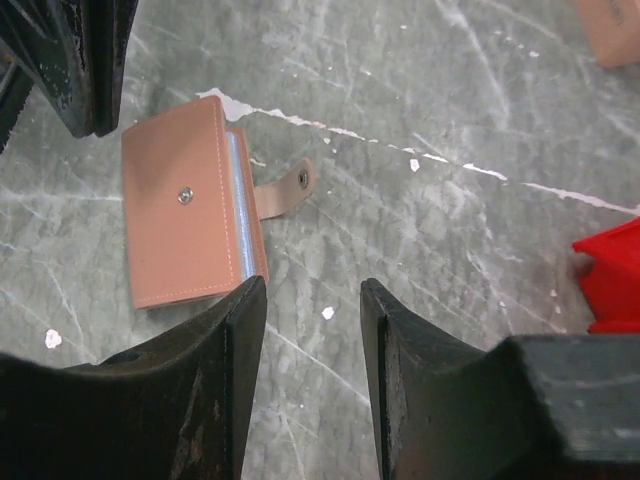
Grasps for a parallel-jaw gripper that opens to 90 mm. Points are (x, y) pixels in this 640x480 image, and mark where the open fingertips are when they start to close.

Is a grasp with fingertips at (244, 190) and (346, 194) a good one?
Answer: No

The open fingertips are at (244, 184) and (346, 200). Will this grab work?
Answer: No

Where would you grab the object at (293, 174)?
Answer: [[263, 200], [330, 183]]

